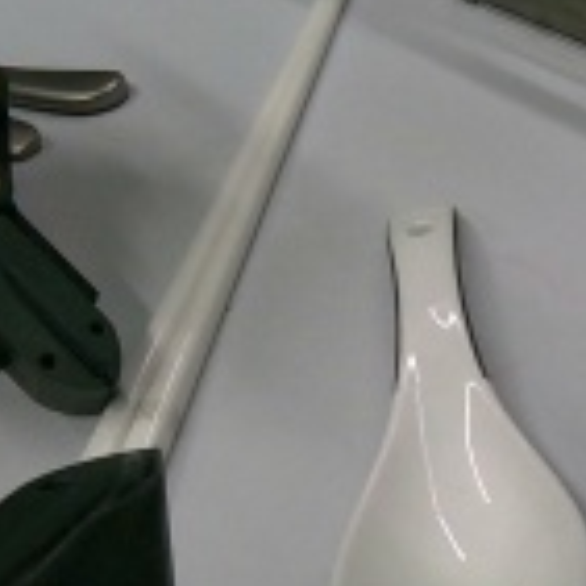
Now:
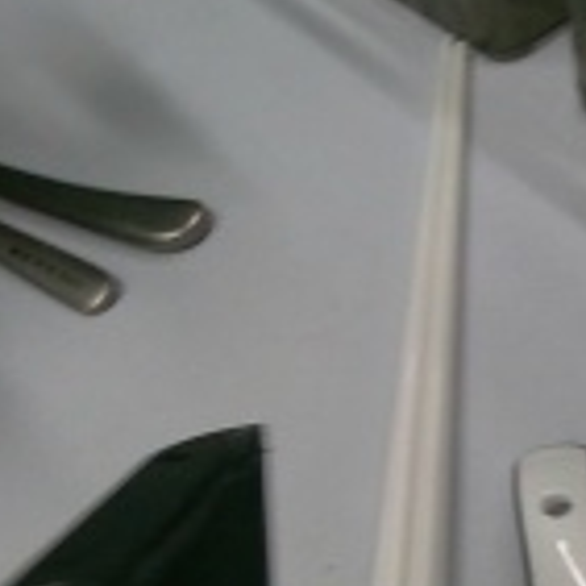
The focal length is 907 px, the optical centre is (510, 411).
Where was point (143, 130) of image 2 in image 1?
[70, 35]
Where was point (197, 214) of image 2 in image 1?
[115, 81]
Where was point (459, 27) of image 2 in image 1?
out of view
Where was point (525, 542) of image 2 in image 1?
[394, 265]
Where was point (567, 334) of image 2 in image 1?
[437, 140]
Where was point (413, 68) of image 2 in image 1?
out of view
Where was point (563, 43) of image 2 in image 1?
out of view
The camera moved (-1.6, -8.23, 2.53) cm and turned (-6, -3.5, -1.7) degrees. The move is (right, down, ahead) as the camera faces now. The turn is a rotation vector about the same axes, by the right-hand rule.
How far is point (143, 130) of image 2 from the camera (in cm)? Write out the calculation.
Match in image 1: (70, 35)
Lens distortion: small
With the camera's turn undone = (70, 35) rotated by (6, 3.5, 1.7) degrees = (129, -82)
Parallax in y = -82 − 130 = -212 px
Pixels from centre = -82 − 411 = -493 px
Depth = (focal length × move down − pixels from centre × move ahead) ÷ parallax = (907 × (-8.23) − (-493) × 2.53) ÷ (-212) = (-7464.61 − (-1247.29)) ÷ (-212) = -6217.32 ÷ (-212) = 29.3 cm
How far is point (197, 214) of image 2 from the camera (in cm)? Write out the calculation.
Match in image 1: (115, 81)
Lens distortion: small
With the camera's turn undone = (115, 81) rotated by (6, 3.5, 1.7) degrees = (175, -33)
Parallax in y = -33 − 214 = -247 px
Pixels from centre = -33 − 411 = -444 px
Depth = (focal length × move down − pixels from centre × move ahead) ÷ parallax = (907 × (-8.23) − (-444) × 2.53) ÷ (-247) = (-7464.61 − (-1123.32)) ÷ (-247) = -6341.29 ÷ (-247) = 25.7 cm
